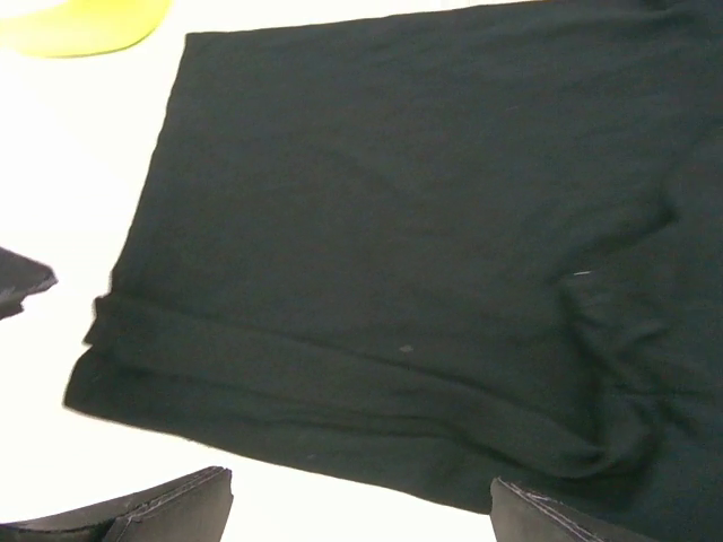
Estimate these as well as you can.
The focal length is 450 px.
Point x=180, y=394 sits 31cm from the camera.
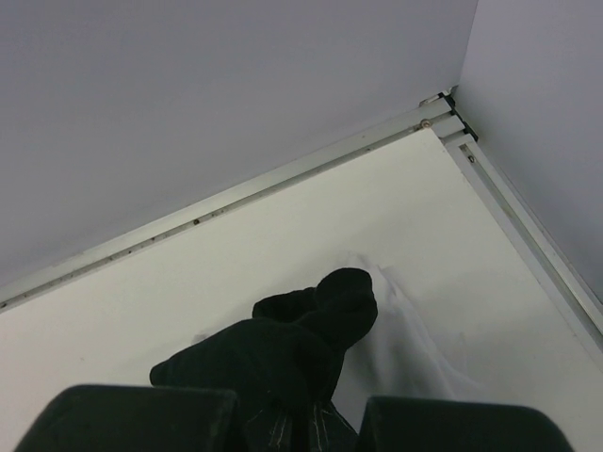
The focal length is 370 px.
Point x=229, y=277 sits 37cm from the camera.
